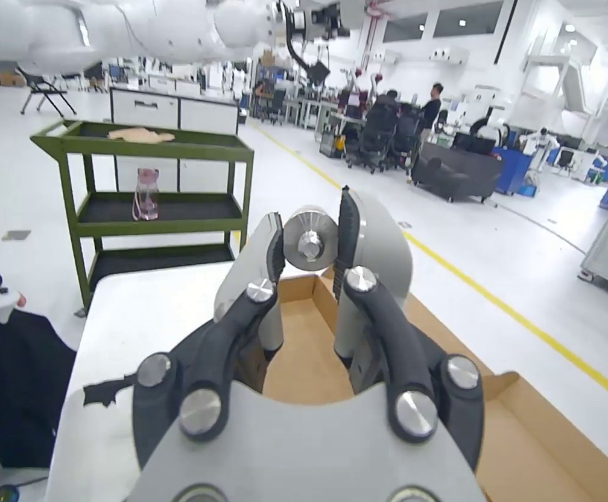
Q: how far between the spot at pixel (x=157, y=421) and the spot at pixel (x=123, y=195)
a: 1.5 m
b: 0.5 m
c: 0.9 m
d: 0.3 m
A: a
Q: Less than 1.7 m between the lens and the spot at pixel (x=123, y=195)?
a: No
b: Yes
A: b
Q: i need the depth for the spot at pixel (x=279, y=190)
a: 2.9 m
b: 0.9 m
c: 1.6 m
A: a
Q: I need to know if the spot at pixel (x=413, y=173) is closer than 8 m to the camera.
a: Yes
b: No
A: a
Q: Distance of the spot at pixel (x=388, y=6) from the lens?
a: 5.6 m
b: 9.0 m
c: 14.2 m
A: a
